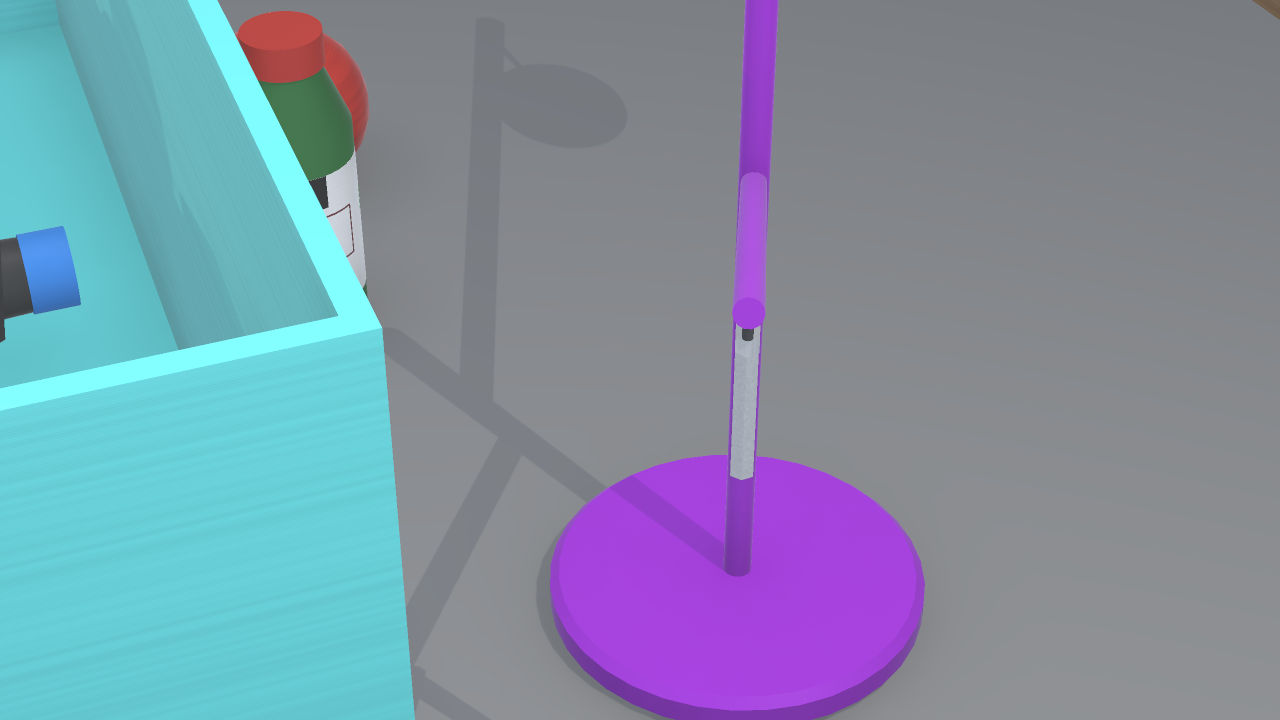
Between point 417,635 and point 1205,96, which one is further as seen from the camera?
point 1205,96

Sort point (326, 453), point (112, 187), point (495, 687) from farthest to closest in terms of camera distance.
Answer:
point (112, 187) → point (495, 687) → point (326, 453)

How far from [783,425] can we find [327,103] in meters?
0.203

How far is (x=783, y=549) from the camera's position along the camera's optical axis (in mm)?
698

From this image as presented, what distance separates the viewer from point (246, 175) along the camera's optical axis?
0.532 m

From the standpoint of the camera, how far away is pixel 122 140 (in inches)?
32.86

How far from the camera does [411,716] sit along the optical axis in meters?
0.515

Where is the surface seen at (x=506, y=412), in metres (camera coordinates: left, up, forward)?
(0.049, -0.019, 0.779)

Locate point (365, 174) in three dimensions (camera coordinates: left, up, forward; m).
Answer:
(0.119, 0.080, 0.912)

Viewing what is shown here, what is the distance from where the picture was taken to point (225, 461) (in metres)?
0.450

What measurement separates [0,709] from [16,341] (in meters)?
0.366

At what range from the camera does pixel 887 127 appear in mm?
946

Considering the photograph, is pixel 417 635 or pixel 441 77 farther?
pixel 441 77

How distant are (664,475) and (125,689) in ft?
0.931

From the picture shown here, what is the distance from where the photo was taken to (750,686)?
0.647m

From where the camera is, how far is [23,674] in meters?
0.462

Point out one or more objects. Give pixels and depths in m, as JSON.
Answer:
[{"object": "hex key", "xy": [744, 404], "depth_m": 0.512}]

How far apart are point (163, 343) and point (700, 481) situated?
22.4 cm
